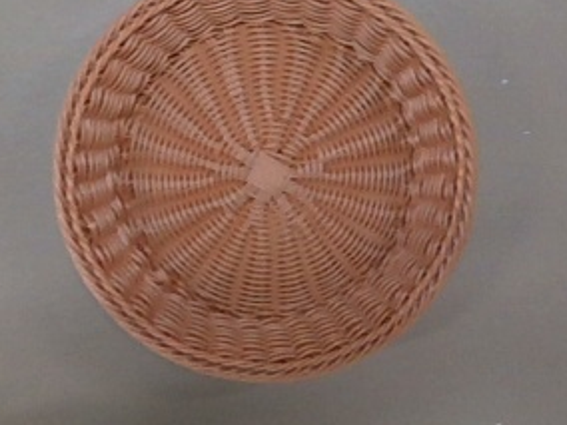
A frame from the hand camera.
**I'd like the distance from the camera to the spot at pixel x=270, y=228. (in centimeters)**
58.8 cm

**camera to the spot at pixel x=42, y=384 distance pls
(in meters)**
0.609 m

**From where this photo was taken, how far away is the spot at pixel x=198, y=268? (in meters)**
0.588 m

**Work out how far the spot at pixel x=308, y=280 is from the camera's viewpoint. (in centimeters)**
59.2 cm

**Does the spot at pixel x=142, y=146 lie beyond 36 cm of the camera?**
yes

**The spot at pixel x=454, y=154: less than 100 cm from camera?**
yes

